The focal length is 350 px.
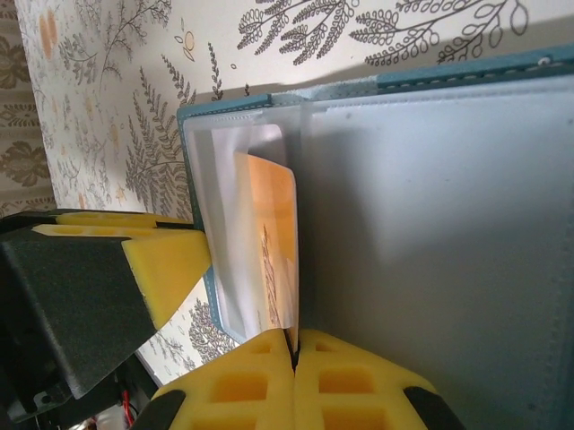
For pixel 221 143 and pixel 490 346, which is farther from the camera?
pixel 221 143

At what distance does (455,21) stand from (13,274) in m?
0.136

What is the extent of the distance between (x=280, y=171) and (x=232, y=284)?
6.5 cm

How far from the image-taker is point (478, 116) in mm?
64

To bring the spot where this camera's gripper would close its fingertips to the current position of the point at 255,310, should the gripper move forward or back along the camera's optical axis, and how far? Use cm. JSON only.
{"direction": "forward", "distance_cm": 3.5}

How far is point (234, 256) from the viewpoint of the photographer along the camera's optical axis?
0.132 meters

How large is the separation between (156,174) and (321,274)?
131 mm

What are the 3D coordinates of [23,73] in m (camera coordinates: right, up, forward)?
(-0.378, 0.201, 0.493)

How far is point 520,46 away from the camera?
0.199 feet

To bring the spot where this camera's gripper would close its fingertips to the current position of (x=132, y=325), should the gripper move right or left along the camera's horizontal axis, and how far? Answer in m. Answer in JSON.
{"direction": "left", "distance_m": 0.056}

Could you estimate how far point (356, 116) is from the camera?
0.085m

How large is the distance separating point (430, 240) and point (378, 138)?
0.026 m

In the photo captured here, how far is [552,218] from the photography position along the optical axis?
0.059 m

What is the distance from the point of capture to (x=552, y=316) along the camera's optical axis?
6.4 cm

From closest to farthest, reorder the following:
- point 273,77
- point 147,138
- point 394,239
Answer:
1. point 394,239
2. point 273,77
3. point 147,138

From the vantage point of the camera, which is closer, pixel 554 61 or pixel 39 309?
pixel 554 61

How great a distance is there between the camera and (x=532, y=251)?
0.207 feet

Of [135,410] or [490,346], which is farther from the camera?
[135,410]

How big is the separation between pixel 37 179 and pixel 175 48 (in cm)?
51.0

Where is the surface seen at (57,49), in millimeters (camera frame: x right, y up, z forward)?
(-209, 149, 311)

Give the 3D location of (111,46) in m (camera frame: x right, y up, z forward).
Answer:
(-0.108, 0.102, 0.210)

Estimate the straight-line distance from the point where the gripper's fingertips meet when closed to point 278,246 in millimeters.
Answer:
28

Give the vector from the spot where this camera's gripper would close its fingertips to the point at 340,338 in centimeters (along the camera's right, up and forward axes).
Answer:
(1.4, -0.2, 1.3)

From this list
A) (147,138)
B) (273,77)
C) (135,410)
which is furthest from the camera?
(135,410)

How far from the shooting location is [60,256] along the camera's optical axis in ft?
0.360

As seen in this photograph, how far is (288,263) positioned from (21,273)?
0.272 feet

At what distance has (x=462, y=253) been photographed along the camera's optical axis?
7.3 cm
